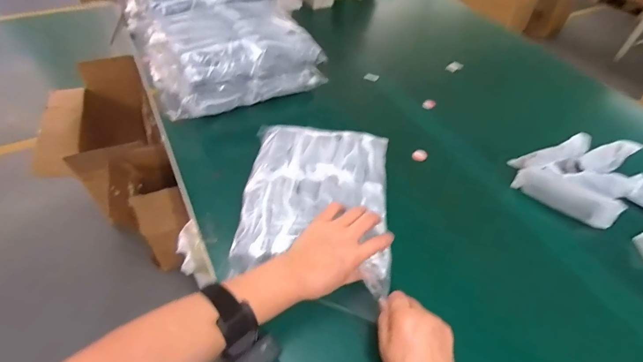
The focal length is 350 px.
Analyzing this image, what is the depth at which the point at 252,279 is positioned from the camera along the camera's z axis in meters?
0.369

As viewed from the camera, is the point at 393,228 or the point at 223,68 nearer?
the point at 223,68

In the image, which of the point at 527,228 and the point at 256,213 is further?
the point at 527,228

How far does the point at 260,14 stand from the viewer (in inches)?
27.38

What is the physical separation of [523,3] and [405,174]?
213.6 centimetres

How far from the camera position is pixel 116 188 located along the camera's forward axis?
1074mm

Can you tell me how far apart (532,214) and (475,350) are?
0.259 m

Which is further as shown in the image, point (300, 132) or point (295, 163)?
point (300, 132)

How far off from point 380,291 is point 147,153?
961 millimetres

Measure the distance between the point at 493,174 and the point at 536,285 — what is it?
20.8 cm

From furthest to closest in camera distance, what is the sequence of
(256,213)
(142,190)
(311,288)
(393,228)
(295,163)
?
1. (142,190)
2. (393,228)
3. (295,163)
4. (256,213)
5. (311,288)

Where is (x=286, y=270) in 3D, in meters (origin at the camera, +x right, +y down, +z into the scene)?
(-0.039, 0.100, 0.388)

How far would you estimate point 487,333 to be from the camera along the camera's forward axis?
23.69 inches

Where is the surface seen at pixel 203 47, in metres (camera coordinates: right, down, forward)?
(-0.207, -0.235, 0.613)

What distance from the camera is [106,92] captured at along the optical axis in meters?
1.397

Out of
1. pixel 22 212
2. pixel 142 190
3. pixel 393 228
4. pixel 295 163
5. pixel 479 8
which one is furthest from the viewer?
pixel 479 8

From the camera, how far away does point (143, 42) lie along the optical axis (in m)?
0.637

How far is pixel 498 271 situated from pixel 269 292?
1.488 feet

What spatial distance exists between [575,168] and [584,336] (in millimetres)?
287

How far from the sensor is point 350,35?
1133 mm

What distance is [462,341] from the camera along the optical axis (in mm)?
620

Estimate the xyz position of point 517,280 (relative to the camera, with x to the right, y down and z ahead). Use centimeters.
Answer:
(33.6, 17.0, 59.5)

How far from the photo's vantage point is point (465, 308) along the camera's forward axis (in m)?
0.634
